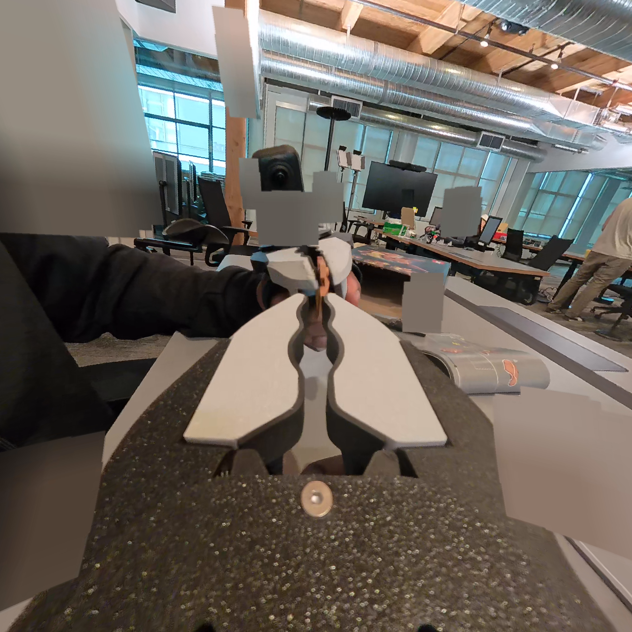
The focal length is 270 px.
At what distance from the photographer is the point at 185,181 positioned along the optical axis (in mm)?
2418

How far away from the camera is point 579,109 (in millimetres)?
4526

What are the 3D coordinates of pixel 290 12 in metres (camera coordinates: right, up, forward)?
(-0.380, 4.523, 3.950)

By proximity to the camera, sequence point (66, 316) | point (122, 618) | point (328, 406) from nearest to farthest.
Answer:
point (122, 618) → point (328, 406) → point (66, 316)

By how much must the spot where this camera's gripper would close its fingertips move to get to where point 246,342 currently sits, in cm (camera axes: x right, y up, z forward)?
(-2.4, -1.9, -5.1)

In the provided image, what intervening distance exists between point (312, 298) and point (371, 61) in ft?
17.02

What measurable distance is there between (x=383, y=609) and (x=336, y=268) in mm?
145

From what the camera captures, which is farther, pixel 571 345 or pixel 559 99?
pixel 559 99

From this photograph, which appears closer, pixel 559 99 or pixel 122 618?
pixel 122 618

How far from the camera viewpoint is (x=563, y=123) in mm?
4767

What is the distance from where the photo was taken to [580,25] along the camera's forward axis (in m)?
2.20

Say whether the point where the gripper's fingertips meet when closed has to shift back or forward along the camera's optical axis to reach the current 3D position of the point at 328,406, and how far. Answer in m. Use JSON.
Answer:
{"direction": "back", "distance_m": 0.070}

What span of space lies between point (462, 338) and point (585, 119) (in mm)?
7023

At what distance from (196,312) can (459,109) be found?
21.066ft

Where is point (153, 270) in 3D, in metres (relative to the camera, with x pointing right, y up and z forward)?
(-0.204, 0.057, 0.334)

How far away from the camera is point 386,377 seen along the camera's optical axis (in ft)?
0.26

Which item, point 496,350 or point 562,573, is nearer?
point 562,573

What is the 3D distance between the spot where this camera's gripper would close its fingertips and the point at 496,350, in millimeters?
314

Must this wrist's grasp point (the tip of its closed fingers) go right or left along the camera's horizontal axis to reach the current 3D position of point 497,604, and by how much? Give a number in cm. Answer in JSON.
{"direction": "right", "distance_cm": 2.7}

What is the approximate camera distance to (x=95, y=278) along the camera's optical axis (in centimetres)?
31.2

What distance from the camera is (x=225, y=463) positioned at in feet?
0.20

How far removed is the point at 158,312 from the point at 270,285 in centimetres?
17.3

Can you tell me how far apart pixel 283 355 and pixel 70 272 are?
33.8 cm

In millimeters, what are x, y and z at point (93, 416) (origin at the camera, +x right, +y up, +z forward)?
(-231, -105, 276)

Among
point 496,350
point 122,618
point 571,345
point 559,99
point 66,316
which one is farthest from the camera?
point 559,99

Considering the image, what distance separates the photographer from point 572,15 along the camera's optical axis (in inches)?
83.25

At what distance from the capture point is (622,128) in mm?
4595
